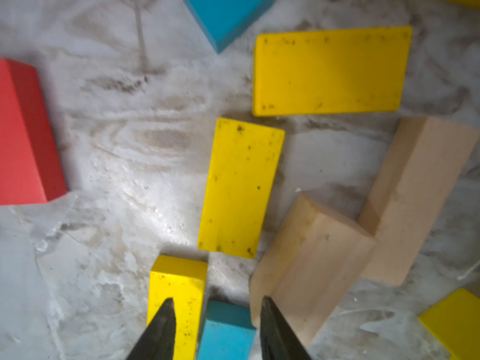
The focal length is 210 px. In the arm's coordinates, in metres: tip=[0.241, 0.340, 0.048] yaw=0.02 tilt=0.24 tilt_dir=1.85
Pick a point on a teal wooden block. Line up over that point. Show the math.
Teal wooden block: pixel (224, 331)
Going straight down, the gripper lands at: (222, 267)
Error right in the image ~ 0.002 m
Error up in the image ~ -0.029 m
Image right, in the arm's axes = (cos(yaw), sin(yaw)) = (cos(0.02), sin(0.02)) = (1.000, 0.020)
Image up, in the arm's axes = (-sin(yaw), cos(yaw)) = (-0.020, 1.000)
Move = error right * image right + error up * image up = 0.002 * (1.000, 0.020) + (-0.029) * (-0.020, 1.000) = (0.003, -0.029) m
Target = tip + move = (0.241, 0.340) + (0.003, -0.029) = (0.244, 0.311) m
Length of the move = sqrt(0.003**2 + (-0.029)**2) = 0.029 m
Already lined up (within 0.02 m)? 0.029 >= 0.02, so no
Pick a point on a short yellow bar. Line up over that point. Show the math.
Short yellow bar: pixel (178, 282)
Going straight down, the gripper lands at: (222, 267)
Error right in the image ~ -0.023 m
Error up in the image ~ 0.000 m
Image right, in the arm's axes = (cos(yaw), sin(yaw)) = (cos(0.02), sin(0.02)) = (1.000, 0.020)
Image up, in the arm's axes = (-sin(yaw), cos(yaw)) = (-0.020, 1.000)
Move = error right * image right + error up * image up = -0.023 * (1.000, 0.020) + 0.000 * (-0.020, 1.000) = (-0.023, 0.000) m
Target = tip + move = (0.241, 0.340) + (-0.023, 0.000) = (0.218, 0.340) m
Length of the move = sqrt((-0.023)**2 + 0.000**2) = 0.023 m
Already lined up (within 0.02 m)? 0.023 >= 0.02, so no
